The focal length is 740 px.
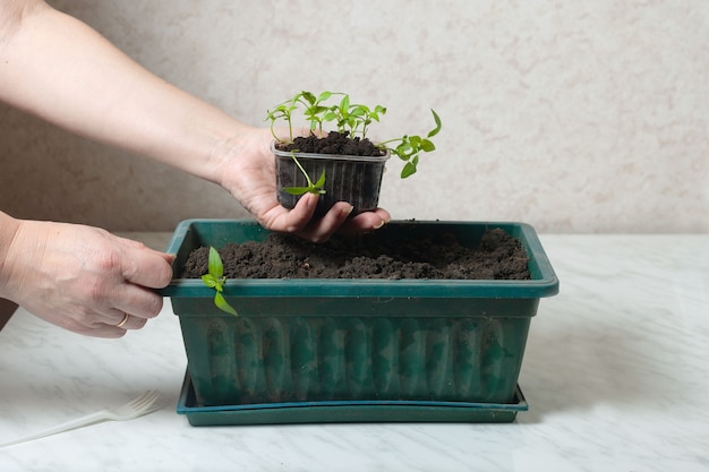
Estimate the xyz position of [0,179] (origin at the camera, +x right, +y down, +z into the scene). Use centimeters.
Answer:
(-71, -11, 149)

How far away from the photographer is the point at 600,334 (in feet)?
3.79

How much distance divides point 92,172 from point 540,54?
91cm

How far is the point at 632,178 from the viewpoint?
1511 mm

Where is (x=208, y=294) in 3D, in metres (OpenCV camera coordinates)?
(-0.16, 0.06, 0.81)

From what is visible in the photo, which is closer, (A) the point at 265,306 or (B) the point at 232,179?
(A) the point at 265,306

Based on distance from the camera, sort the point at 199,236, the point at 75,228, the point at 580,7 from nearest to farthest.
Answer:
the point at 75,228
the point at 199,236
the point at 580,7

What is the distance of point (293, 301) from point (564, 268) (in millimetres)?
724

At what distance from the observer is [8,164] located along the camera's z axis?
1488 millimetres

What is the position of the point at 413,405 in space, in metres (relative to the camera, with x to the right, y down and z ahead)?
(0.07, 0.20, 0.89)

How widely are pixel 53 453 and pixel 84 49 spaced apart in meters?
0.53

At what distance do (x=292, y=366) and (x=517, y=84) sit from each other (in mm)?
817

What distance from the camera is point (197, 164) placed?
3.38 ft

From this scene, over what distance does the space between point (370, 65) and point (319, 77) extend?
0.33 feet

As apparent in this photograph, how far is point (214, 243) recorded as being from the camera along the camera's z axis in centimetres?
101

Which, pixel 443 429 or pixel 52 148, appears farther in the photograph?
pixel 52 148

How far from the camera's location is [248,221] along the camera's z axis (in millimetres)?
1011

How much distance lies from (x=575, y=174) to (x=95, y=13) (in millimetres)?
979

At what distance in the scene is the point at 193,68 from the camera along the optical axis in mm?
1409

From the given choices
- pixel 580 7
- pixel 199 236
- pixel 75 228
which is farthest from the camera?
pixel 580 7

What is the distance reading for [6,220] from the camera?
32.0 inches

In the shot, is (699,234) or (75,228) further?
(699,234)

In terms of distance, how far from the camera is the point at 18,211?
152 cm
